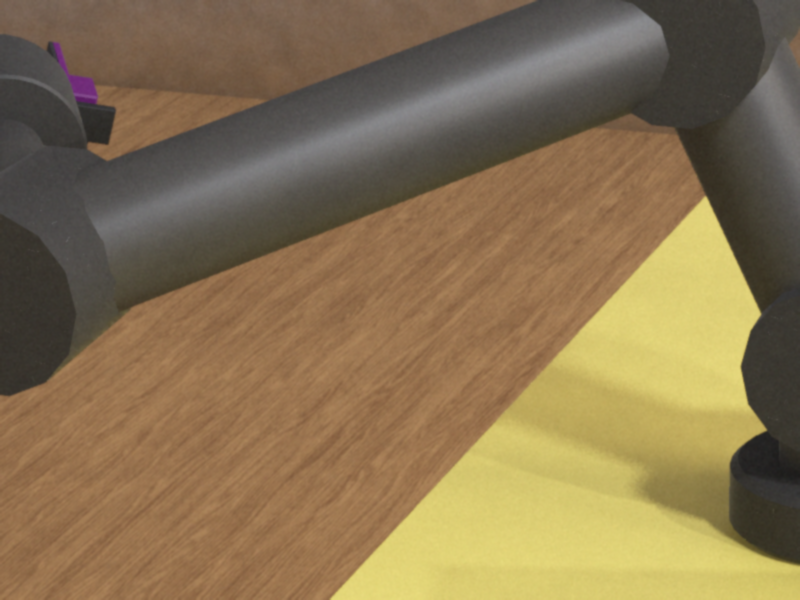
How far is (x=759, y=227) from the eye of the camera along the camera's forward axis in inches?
61.52

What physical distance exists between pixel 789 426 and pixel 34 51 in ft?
1.349

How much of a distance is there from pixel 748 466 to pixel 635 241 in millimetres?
3014

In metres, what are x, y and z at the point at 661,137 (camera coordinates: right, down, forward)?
(0.406, -0.252, 5.081)

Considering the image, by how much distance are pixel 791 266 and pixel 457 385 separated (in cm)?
256.2

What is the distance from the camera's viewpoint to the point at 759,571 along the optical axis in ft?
5.205

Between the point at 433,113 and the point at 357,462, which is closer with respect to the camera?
the point at 433,113

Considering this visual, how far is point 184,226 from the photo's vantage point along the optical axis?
146.0 cm

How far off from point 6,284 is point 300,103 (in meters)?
0.165

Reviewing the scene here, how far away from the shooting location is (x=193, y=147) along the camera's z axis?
1474mm

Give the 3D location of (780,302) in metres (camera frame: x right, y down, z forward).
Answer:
(0.181, 0.001, 1.556)

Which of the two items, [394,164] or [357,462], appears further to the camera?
[357,462]

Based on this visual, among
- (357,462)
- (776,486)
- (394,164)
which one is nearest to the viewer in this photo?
(394,164)

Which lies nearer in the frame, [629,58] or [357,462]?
[629,58]

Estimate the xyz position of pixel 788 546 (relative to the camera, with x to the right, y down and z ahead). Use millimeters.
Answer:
(189, 120, 1589)

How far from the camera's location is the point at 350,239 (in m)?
4.653

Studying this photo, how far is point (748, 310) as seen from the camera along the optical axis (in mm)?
1926

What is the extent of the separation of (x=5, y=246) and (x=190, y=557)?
225.3 centimetres

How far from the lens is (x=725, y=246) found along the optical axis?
6.669 feet

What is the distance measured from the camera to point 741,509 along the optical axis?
5.285ft

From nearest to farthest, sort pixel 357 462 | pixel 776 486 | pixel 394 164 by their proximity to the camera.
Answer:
pixel 394 164 < pixel 776 486 < pixel 357 462

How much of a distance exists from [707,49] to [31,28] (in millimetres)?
3967

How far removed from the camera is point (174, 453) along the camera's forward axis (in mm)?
3929
